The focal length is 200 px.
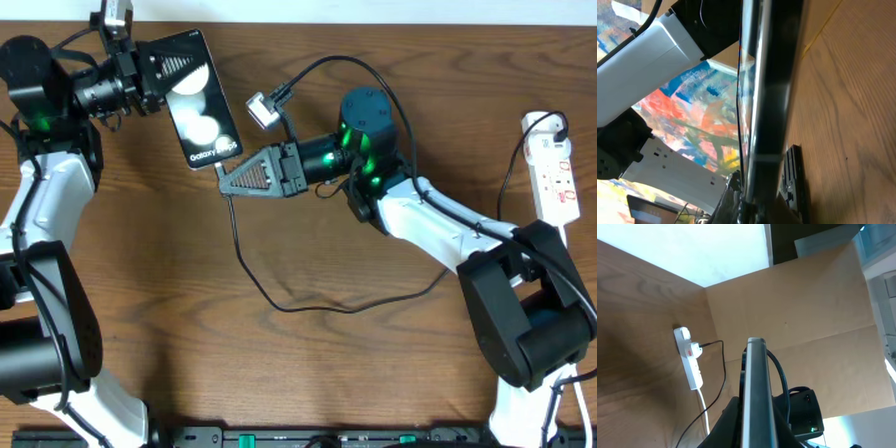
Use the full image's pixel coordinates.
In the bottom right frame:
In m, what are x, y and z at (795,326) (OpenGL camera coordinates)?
(0.243, 0.045, -1.000)

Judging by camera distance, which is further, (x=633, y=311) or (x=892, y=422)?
(x=892, y=422)

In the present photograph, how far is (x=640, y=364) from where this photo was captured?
0.467 metres

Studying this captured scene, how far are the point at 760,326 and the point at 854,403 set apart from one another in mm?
592

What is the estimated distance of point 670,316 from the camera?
2.153 ft

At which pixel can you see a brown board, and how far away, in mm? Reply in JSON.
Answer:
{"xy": [802, 330], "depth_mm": 995}

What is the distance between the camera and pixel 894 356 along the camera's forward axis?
2.805 meters

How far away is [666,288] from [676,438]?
1.499 ft

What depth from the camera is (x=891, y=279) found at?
2.744 m

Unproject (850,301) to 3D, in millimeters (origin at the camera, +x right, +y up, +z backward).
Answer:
(488, 163, -933)

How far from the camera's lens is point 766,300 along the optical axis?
1.016 m

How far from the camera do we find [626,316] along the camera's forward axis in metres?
0.462

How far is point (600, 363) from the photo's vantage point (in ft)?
1.204

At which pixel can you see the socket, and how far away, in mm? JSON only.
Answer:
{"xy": [690, 362], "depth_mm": 653}

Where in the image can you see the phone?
(754, 387)

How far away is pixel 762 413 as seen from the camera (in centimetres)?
6.6

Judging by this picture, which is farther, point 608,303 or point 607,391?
point 608,303

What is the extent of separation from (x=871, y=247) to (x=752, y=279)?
2824mm

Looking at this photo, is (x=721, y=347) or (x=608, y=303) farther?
(x=721, y=347)

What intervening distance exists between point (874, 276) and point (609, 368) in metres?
3.462
